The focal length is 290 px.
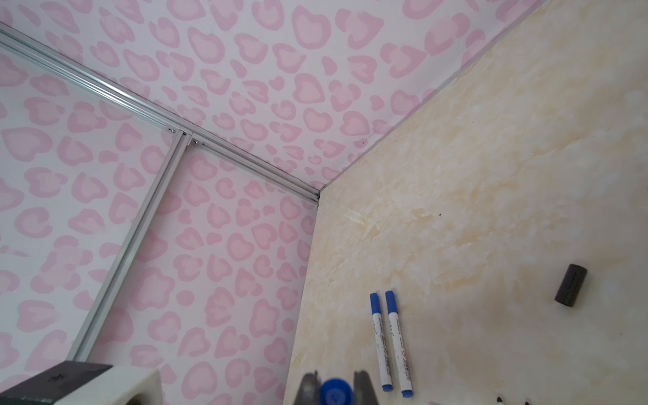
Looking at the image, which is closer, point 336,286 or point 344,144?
point 336,286

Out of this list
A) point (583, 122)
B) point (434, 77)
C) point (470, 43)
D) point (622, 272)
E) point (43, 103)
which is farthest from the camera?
point (43, 103)

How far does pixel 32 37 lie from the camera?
0.67 metres

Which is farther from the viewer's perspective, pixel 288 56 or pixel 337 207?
pixel 337 207

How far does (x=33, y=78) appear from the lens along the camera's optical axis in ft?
2.20

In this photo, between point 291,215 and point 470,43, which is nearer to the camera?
point 470,43

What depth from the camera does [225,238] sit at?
76.3cm

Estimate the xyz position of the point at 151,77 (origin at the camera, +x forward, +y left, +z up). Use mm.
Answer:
(702, 394, 266)

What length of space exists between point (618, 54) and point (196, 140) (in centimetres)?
80.7

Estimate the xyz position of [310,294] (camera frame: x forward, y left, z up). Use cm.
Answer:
(68.2, 3.1, -20.9)

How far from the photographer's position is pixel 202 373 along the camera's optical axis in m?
0.63

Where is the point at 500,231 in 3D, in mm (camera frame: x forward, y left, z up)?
(334, -208, -33)

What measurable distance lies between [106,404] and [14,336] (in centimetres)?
64.0

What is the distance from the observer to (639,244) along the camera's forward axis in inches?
8.88

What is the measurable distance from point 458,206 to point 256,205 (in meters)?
0.58

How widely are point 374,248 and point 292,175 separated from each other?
44.4cm

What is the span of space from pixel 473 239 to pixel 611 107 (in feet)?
0.59

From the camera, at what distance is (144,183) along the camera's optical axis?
711mm

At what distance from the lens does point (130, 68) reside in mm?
692

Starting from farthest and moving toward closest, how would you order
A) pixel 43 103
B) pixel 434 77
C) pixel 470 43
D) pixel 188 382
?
pixel 43 103, pixel 188 382, pixel 434 77, pixel 470 43

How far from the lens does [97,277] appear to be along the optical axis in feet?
1.97

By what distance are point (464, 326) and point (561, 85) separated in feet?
0.94

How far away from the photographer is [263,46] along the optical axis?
0.59 m
